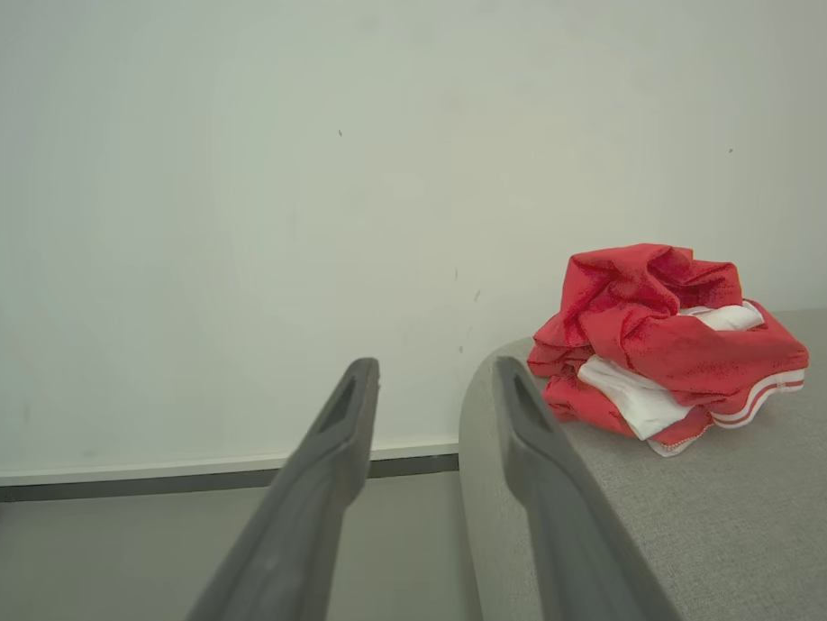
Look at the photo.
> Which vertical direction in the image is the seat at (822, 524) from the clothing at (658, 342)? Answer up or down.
down
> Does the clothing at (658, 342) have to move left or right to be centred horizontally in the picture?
left
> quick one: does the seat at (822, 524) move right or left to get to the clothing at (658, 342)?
left
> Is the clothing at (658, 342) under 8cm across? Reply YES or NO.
NO.
